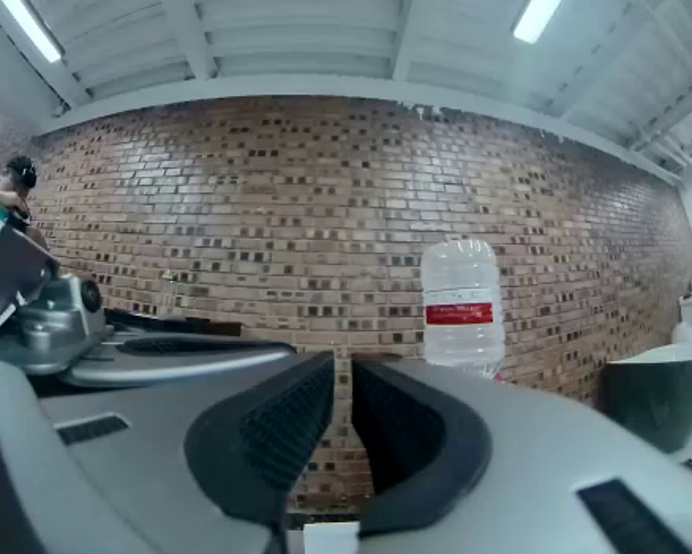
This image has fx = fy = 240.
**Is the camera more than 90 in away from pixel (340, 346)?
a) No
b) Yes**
a)

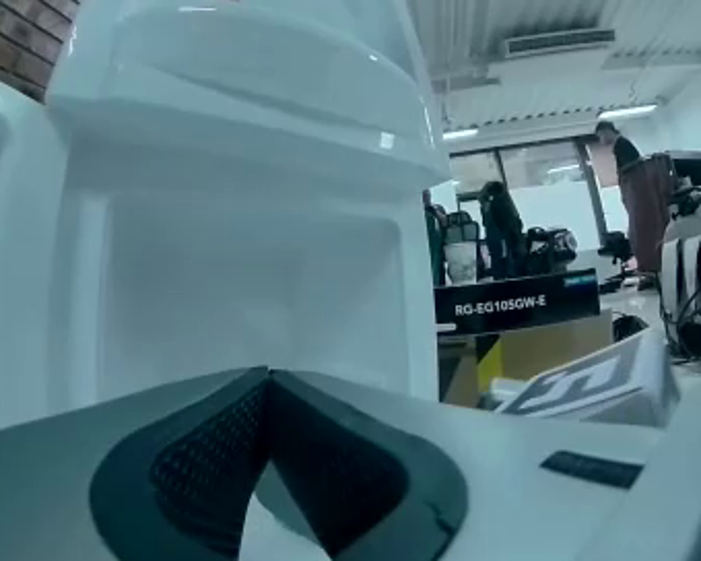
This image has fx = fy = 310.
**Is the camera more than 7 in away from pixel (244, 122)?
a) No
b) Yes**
a)

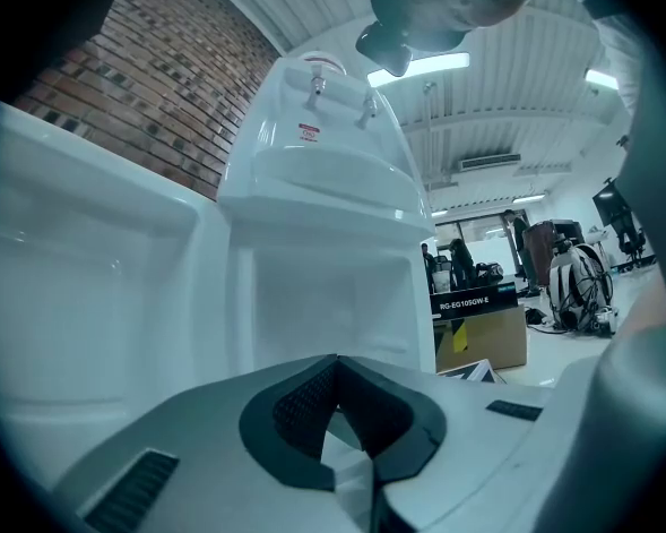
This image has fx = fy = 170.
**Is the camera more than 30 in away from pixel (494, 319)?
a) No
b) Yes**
a)

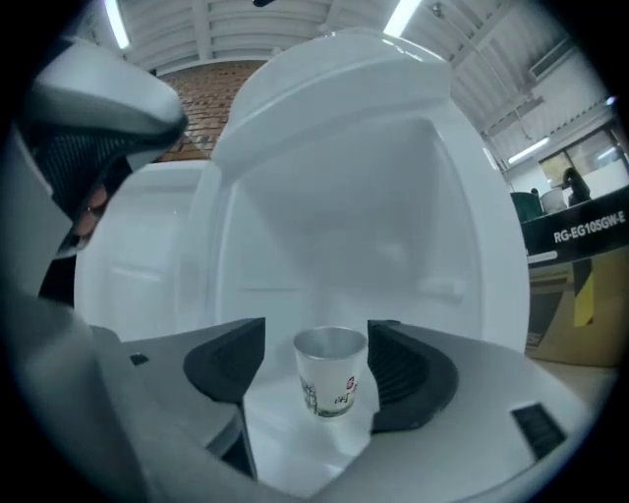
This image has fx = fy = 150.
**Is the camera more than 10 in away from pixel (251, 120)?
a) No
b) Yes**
a)

